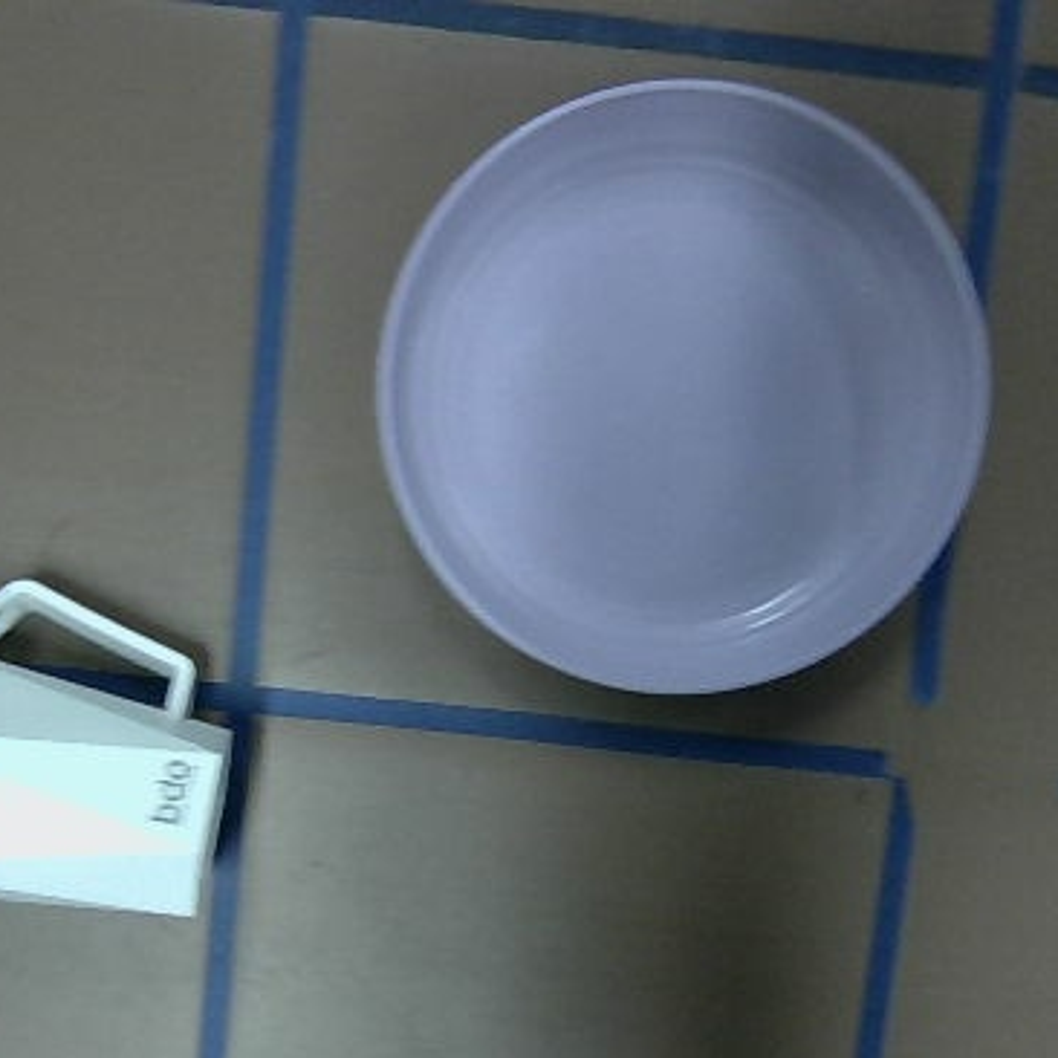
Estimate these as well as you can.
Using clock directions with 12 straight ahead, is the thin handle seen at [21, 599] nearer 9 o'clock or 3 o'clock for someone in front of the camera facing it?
3 o'clock
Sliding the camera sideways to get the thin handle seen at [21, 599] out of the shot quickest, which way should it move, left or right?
right
